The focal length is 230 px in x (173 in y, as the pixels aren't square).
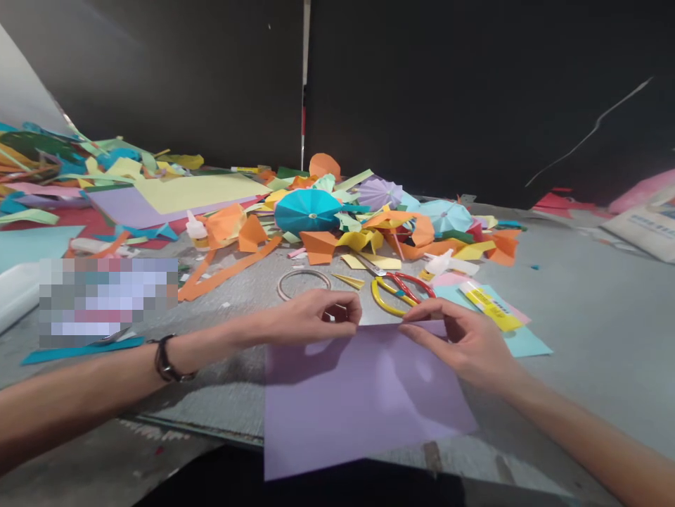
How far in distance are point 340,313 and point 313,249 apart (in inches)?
7.24

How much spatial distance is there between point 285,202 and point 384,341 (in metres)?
0.35

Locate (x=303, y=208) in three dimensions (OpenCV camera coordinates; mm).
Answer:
(-66, -115, 433)

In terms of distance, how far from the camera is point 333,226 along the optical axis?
477 millimetres

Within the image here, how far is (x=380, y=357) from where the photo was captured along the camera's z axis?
0.889 ft

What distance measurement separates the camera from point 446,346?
0.23 metres

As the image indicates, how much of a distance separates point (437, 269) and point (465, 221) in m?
0.25

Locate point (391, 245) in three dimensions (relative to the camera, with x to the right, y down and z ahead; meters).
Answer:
(0.115, -0.022, 0.496)

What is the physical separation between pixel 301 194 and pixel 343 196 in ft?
0.51

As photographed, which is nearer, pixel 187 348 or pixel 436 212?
pixel 187 348

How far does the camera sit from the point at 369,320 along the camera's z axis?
1.130 feet

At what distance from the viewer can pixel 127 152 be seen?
0.64m

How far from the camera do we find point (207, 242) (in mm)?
401

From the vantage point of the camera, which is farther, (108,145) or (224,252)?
(108,145)

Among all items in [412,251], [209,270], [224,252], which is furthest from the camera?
[412,251]

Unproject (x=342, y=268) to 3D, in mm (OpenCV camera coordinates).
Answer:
(8, 36, 423)

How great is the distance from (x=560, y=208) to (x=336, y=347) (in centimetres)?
111.4

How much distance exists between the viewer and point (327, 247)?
17.14 inches

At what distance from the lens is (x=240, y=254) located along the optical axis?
0.43 meters

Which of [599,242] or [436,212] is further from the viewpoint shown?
[599,242]

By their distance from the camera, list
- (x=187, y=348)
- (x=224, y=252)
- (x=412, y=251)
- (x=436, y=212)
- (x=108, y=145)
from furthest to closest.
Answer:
1. (x=108, y=145)
2. (x=436, y=212)
3. (x=412, y=251)
4. (x=224, y=252)
5. (x=187, y=348)

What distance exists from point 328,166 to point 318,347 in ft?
2.20

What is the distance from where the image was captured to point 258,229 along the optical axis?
0.43m
